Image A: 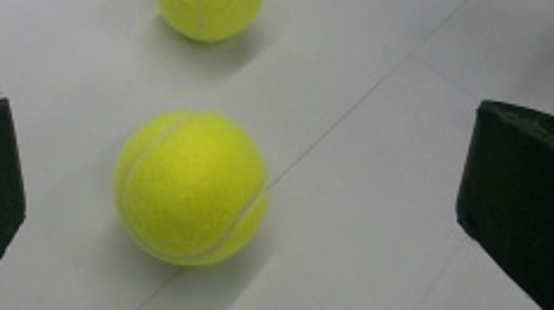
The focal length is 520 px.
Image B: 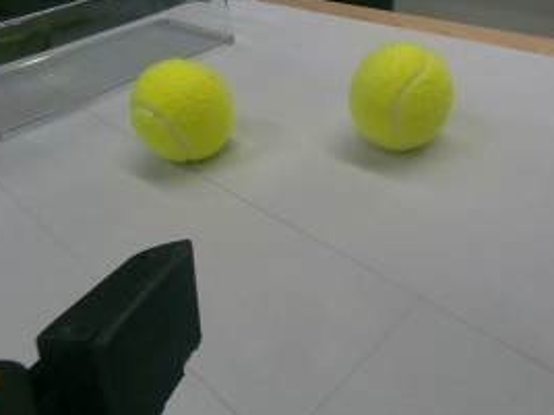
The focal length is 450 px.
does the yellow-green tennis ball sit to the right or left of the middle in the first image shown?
left
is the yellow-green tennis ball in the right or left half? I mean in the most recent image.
left
